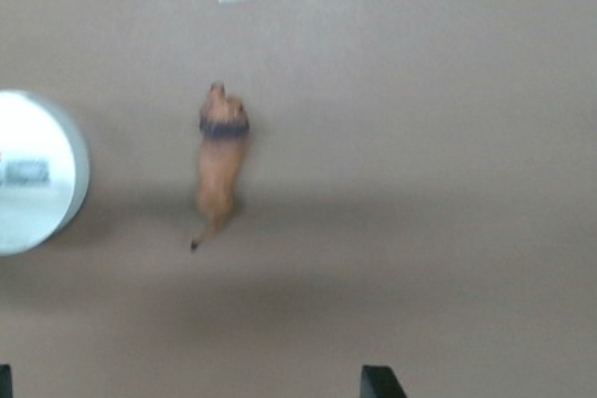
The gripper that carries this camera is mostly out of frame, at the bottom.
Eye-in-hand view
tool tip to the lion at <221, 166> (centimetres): 25
